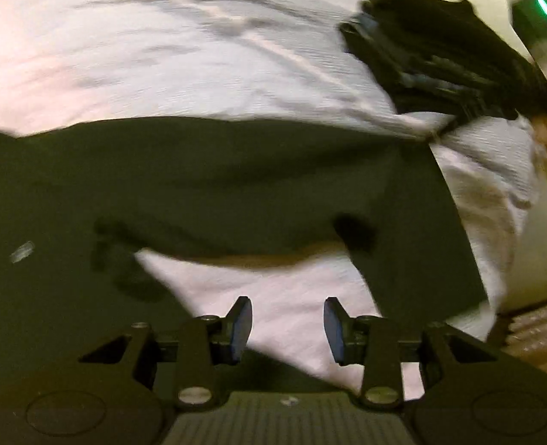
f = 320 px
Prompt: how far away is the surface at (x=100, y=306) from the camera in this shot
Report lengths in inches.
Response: Close to 7.5 inches.

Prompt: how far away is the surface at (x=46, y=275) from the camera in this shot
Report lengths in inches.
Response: Close to 7.3 inches.

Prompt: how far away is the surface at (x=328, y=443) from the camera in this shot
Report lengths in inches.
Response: Close to 1.9 inches.

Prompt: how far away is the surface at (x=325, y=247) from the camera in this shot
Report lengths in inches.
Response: Close to 9.8 inches.

